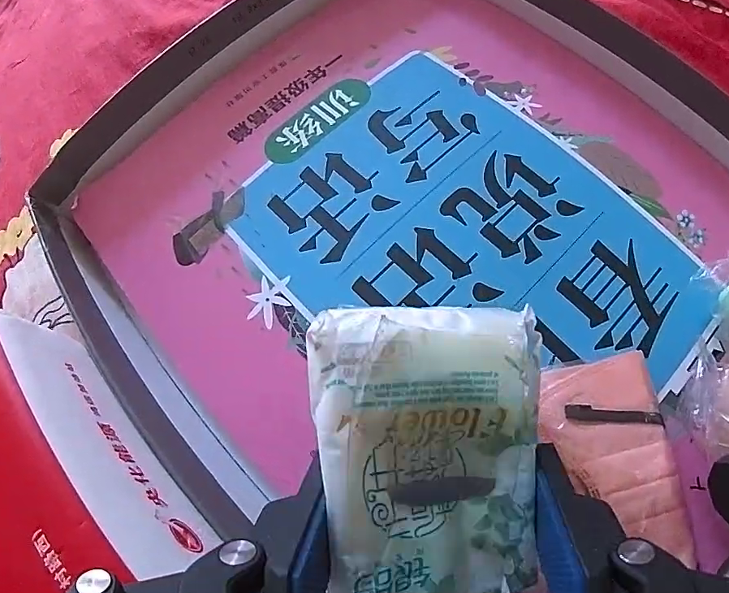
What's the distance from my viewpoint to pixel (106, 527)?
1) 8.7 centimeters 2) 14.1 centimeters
1) 8.7 centimeters

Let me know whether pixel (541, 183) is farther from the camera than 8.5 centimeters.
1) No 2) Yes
2) Yes

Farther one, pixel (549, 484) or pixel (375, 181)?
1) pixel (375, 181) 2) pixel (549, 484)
1) pixel (375, 181)

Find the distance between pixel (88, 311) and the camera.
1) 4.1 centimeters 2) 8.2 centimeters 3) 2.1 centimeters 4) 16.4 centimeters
4) 16.4 centimeters

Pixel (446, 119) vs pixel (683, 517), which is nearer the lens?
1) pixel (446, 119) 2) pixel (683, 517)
2) pixel (683, 517)

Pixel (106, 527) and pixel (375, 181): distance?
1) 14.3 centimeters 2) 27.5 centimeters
1) 14.3 centimeters

